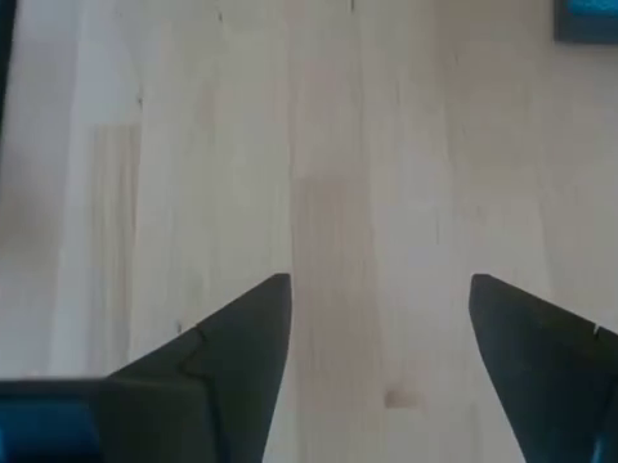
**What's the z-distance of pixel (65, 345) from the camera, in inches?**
roughly 9.5 inches

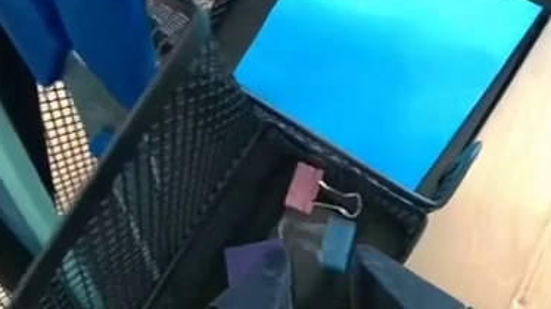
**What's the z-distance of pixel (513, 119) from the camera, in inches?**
roughly 6.6 inches

